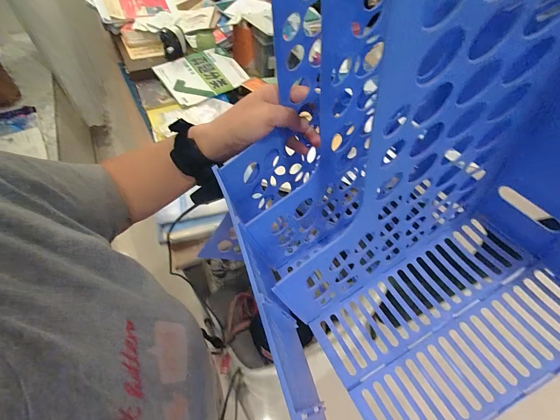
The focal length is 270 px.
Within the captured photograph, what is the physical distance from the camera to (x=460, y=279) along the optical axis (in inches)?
12.15

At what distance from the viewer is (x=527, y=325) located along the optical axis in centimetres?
27.1

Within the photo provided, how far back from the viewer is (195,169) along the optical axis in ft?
1.114

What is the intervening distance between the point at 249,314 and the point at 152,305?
2.289ft

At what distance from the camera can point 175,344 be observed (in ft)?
0.805

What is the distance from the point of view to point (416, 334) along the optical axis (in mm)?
294

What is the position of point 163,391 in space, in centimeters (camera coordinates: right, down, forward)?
(-9.2, 14.3, 21.3)

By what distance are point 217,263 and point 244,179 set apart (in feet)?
2.662

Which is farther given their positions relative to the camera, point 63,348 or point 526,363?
point 526,363

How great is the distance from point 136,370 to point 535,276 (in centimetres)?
38.7

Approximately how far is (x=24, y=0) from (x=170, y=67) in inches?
33.85

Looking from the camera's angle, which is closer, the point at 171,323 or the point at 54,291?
the point at 54,291

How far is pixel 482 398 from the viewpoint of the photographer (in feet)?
0.836

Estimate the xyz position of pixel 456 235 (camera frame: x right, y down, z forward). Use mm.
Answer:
(213, 31, 327)

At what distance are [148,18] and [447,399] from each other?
53.54 inches

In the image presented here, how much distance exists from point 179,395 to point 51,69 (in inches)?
75.57

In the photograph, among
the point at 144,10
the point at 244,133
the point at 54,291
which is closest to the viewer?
the point at 54,291

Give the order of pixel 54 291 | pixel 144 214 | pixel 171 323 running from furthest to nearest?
pixel 144 214, pixel 171 323, pixel 54 291

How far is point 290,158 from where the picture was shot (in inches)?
14.02

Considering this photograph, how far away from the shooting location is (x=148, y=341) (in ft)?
0.732

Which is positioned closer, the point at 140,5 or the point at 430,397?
the point at 430,397

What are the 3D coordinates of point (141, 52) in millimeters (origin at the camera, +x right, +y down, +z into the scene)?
(-518, -592, 1014)

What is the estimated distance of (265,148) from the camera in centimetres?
32.7
